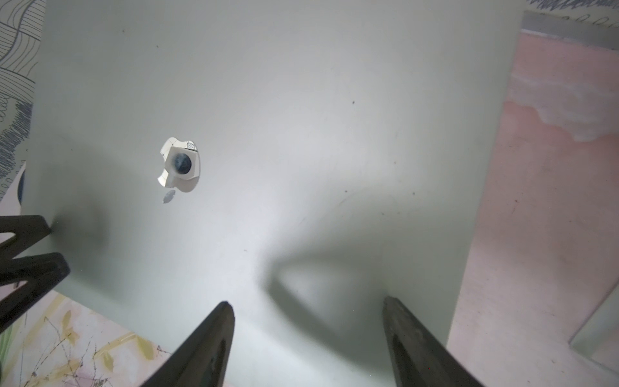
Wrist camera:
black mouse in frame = 0
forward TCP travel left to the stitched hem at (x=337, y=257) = can't see any stitched hem
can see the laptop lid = 1
